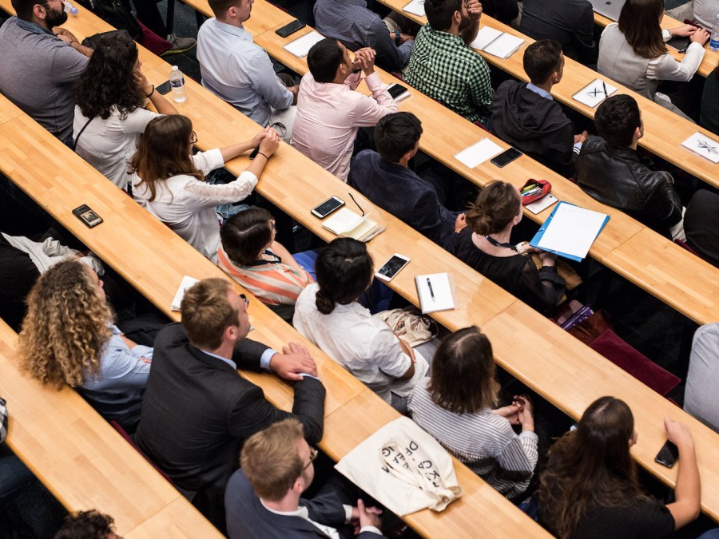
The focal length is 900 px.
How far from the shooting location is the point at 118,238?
508 centimetres

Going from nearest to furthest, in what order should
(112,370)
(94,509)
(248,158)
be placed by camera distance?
(94,509)
(112,370)
(248,158)

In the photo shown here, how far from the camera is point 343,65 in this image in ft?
18.8

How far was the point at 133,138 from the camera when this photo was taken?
579cm

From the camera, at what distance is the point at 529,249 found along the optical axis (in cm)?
499

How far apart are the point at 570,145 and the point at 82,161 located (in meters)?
3.04

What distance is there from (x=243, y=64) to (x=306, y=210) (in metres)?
1.45

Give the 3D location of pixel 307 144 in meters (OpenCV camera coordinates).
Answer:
(-0.33, -0.81, 5.91)

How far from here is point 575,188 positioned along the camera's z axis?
5339 mm

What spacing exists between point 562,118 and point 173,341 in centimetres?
293

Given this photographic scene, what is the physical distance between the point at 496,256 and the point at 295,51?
268 cm

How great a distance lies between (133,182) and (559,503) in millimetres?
3050

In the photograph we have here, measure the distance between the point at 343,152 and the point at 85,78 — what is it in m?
1.64

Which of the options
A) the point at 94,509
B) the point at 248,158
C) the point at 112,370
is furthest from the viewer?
the point at 248,158

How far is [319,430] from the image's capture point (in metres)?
3.96

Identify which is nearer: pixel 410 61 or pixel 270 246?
pixel 270 246

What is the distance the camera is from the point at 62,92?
616 centimetres

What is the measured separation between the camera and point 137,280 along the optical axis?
483 centimetres

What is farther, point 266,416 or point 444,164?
point 444,164

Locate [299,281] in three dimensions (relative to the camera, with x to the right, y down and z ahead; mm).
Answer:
(-317, 63, 4796)

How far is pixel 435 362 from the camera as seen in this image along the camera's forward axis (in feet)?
12.6

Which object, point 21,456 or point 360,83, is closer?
point 21,456

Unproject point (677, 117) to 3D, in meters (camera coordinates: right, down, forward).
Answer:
(2.10, -1.00, 5.86)
